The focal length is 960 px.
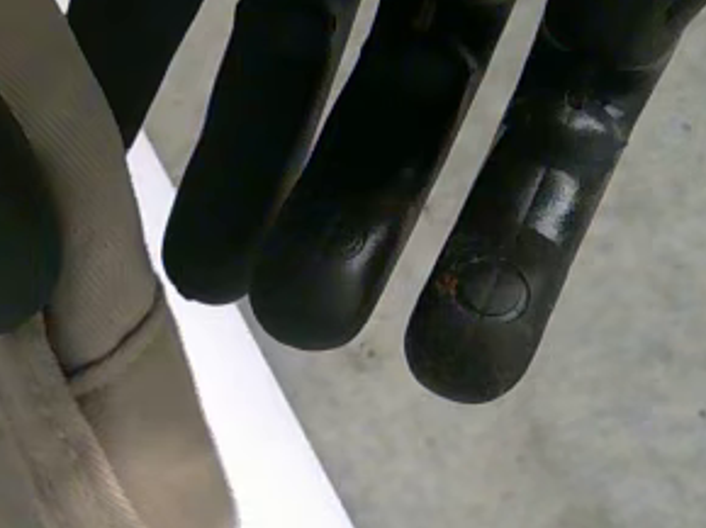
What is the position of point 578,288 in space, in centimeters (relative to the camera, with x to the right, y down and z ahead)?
(15.7, 2.0, 72.4)

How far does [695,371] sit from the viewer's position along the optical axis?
0.704m

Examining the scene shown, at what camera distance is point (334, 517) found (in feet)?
2.379

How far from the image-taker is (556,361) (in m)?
0.726

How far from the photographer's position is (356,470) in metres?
0.762

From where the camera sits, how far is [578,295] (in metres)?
0.724

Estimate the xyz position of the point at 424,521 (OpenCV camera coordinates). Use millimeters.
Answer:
(55, 200, 748)

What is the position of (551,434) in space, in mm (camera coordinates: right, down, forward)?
(142, 126, 726)

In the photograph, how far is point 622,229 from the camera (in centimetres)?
71.8

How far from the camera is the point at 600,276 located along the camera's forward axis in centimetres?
72.1

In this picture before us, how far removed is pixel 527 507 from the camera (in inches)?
28.71

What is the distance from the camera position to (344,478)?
76.4 cm
